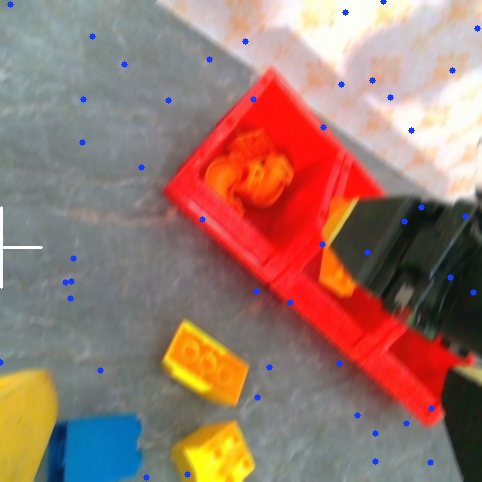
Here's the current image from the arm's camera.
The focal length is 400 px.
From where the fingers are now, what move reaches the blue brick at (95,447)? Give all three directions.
78mm left, 115mm down and 68mm forward.
